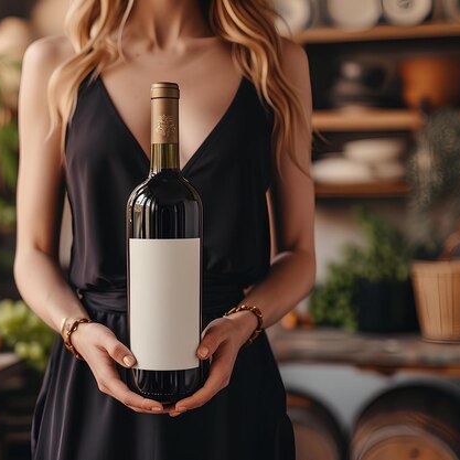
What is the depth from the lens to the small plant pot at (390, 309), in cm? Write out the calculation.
Edges: (354, 304), (415, 304)
Actual span across the view ≈ 19.0 cm
Apparent span = 415 − 354 = 61 px
Focal length ≈ 780 px
Distance = focal length × actual span ÷ apparent span = 780 × 19.0 ÷ 61 = 243.0 cm
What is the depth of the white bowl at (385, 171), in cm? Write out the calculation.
Edges: (372, 174), (404, 169)
Actual span across the view ≈ 10.6 cm
Apparent span = √((404 − 372)² + (174 − 169)²) = 32 px
Distance = focal length × actual span ÷ apparent span = 780 × 10.6 ÷ 32 = 258.4 cm
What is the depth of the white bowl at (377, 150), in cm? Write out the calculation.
Edges: (343, 150), (402, 150)
Actual span across the view ≈ 19.0 cm
Apparent span = 402 − 343 = 59 px
Distance = focal length × actual span ÷ apparent span = 780 × 19.0 ÷ 59 = 251.2 cm
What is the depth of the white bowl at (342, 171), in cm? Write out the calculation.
Edges: (311, 170), (370, 169)
Actual span across the view ≈ 19.1 cm
Apparent span = √((370 − 311)² + (170 − 169)²) = 59 px
Distance = focal length × actual span ÷ apparent span = 780 × 19.1 ÷ 59 = 252.5 cm
